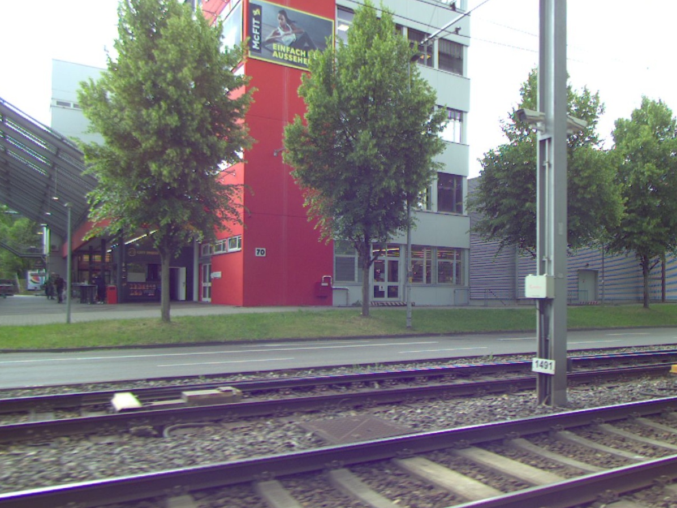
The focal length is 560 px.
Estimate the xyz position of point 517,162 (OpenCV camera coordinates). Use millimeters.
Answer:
(8793, -4286, 27411)

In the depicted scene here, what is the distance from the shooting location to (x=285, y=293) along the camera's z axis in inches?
1168

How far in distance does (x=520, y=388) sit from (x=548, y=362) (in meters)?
0.87

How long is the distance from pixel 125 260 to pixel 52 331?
22328 millimetres

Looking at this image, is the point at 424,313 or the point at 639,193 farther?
the point at 639,193

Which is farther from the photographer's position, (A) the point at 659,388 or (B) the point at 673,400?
(A) the point at 659,388

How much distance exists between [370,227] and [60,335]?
11686 millimetres

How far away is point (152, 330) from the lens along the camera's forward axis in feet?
60.1

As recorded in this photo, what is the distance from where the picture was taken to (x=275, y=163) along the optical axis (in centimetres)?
2974

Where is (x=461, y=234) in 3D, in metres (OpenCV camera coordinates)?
(7.95, -1.21, 36.06)

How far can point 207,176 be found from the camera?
63.8 ft

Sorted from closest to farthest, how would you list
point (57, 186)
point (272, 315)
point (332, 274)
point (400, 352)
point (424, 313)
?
point (400, 352)
point (272, 315)
point (424, 313)
point (332, 274)
point (57, 186)

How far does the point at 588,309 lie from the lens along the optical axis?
31.0 metres

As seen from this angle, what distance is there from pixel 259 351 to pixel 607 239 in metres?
28.9

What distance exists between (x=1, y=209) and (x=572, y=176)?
63217 millimetres

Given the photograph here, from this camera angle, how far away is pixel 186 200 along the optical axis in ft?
62.1

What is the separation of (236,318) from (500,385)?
48.7ft

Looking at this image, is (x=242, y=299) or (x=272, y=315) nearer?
(x=272, y=315)

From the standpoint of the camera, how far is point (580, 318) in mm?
28113

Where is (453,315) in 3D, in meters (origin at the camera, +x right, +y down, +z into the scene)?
(5.31, 2.77, 25.57)

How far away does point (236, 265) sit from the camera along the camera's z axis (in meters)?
28.9

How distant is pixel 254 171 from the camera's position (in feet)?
95.6

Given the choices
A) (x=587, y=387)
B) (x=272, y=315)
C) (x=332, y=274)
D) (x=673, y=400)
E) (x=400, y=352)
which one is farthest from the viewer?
(x=332, y=274)
